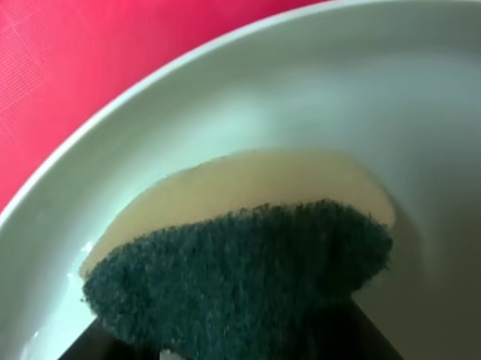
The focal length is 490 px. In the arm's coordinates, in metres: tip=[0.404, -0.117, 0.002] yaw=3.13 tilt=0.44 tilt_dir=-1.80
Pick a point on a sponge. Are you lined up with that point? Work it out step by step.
Sponge: pixel (232, 257)
Going straight down, the gripper lands at: (230, 302)
Offset right in the image ≈ -0.002 m
Offset up in the image ≈ 0.015 m
Image right, in the arm's axes = (cos(yaw), sin(yaw)) = (cos(3.13), sin(3.13)) = (-1.000, 0.012)
Image up, in the arm's axes = (-sin(yaw), cos(yaw)) = (-0.012, -1.000)
Move = offset right · image right + offset up · image up = -0.002 · (-1.000, 0.012) + 0.015 · (-0.012, -1.000) = (0.002, -0.015) m
Goal = tip + move = (0.404, -0.117) + (0.002, -0.015) = (0.406, -0.132) m
Distance to move = √(0.002² + (-0.015)²) = 0.015 m
Lined up (within 0.02 m)? 0.015 < 0.02, so yes
